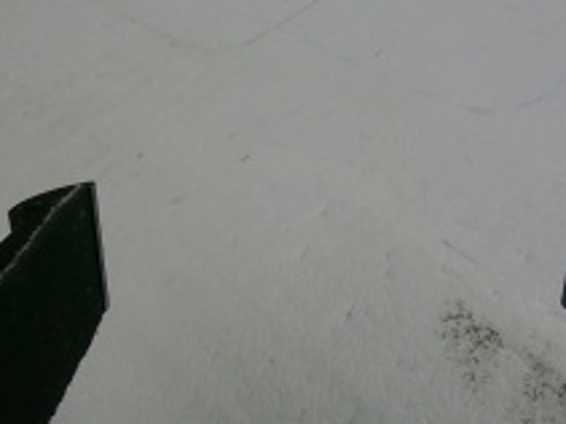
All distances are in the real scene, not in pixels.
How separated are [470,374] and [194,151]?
5.23 inches

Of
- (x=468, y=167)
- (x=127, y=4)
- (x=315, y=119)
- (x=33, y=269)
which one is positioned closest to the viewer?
(x=33, y=269)

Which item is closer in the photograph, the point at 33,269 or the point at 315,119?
the point at 33,269

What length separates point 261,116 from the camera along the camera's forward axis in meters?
0.247

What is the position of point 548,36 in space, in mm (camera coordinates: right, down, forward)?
(122, -81, 267)

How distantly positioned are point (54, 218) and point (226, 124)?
6.48 inches

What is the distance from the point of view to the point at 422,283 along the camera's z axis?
7.35 inches

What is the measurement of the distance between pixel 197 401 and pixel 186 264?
4.9 centimetres

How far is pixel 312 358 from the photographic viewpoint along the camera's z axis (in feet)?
0.567

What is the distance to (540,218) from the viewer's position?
199 mm

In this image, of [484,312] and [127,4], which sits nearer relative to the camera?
[484,312]

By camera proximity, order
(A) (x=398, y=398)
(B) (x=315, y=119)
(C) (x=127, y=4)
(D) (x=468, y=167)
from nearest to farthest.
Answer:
(A) (x=398, y=398)
(D) (x=468, y=167)
(B) (x=315, y=119)
(C) (x=127, y=4)

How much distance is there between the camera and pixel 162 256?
20.2 centimetres

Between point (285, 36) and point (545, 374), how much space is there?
7.61 inches

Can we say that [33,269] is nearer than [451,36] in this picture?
Yes

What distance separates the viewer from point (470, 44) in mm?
268

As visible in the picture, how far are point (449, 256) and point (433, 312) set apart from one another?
0.89 inches

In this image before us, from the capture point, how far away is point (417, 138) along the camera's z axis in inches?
9.07

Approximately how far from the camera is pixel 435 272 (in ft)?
0.619

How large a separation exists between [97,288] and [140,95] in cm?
17.9

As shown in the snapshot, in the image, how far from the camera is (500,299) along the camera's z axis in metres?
0.180

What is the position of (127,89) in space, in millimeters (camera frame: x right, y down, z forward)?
(-72, -57, 267)

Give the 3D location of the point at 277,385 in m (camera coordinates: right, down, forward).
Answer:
(-0.002, 0.049, 0.168)
